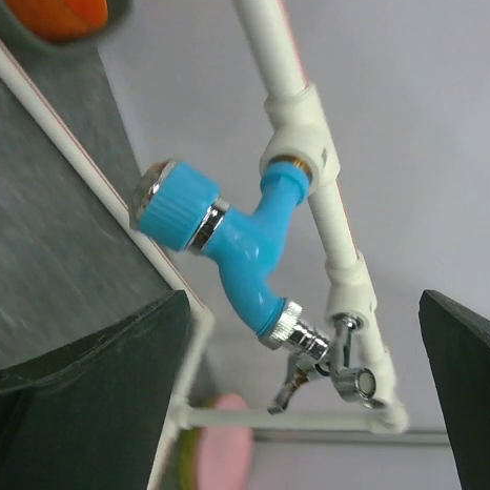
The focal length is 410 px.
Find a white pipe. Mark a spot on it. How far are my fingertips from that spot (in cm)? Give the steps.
Where the fingertips would meet: pixel (301, 296), depth ≈ 14.9 cm
White pipe: pixel (259, 3), depth ≈ 20.4 cm
Forward = object depth - fingertip depth = 20.4 - 14.9 = 5.5 cm
Right of the fingertips ≈ -2.2 cm
Down from the fingertips ≈ -13.9 cm
Total distance = sqrt(forward^2 + right^2 + down^2) = sqrt(5.5^2 + (-2.2)^2 + (-13.9)^2) = 15.1 cm
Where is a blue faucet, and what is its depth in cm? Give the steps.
Location: (177, 203)
Edge pixels: (131, 220), (282, 250)
Span in pixels = sqrt((282 - 131)^2 + (250 - 220)^2) = 154 px
Actual span ≈ 6.9 cm
Distance = focal length * actual span / span in pixels = 410 * 6.9 / 154 = 18.4 cm
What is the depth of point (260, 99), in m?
0.629
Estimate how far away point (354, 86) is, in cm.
59.2
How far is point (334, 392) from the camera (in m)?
0.822
